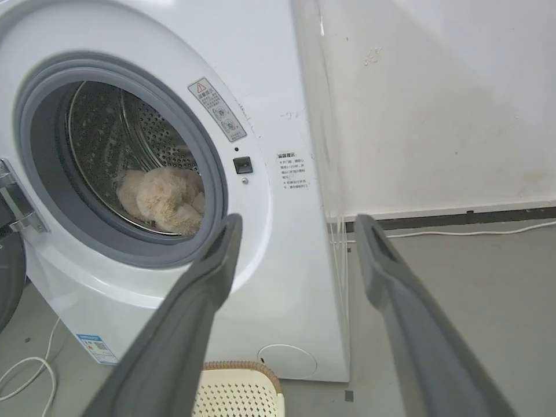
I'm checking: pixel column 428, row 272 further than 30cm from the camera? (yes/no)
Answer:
Yes.
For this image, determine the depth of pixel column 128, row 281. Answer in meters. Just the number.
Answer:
0.541
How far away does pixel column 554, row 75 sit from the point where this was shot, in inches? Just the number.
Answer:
25.8
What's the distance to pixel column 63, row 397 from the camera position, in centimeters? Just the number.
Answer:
67.2
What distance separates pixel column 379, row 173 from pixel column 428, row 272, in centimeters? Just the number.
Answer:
32.3
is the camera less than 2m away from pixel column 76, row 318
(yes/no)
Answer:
Yes.
